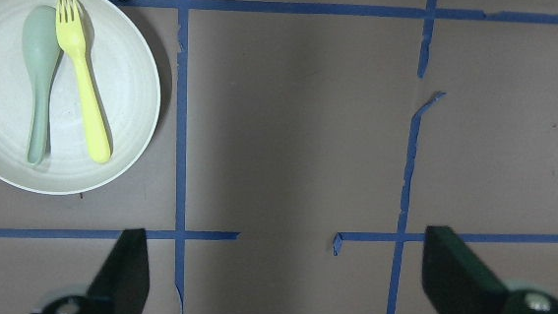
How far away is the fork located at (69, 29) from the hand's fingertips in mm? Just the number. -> 334
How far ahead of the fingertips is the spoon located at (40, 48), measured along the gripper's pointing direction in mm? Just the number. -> 273
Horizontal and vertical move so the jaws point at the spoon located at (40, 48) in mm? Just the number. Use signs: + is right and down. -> [-210, -56]
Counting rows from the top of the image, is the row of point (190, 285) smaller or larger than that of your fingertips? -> larger
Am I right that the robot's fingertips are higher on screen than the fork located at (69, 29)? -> no
